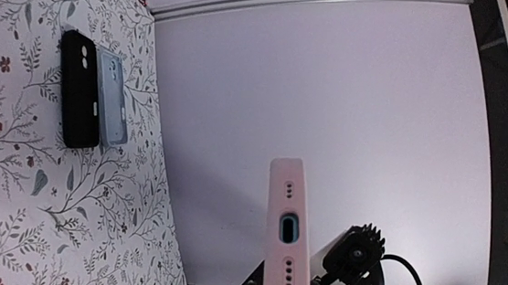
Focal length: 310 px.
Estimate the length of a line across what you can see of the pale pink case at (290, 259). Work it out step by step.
Actual span: about 1.1 cm
Opposite edges: (265, 259), (309, 259)
Span in the image = 309 - 265 = 44 px
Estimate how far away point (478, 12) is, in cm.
216.5
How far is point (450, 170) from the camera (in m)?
0.81
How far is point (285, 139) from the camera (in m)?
0.77
